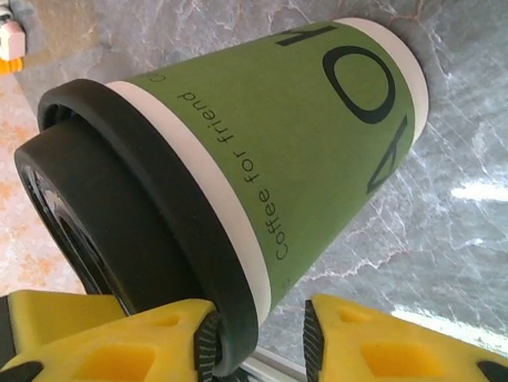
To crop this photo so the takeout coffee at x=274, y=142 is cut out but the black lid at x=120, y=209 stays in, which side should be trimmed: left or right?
Right.
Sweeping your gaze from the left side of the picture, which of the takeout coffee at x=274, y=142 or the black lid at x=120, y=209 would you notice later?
The takeout coffee.
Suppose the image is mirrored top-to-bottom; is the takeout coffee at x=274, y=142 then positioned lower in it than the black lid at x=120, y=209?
Yes.
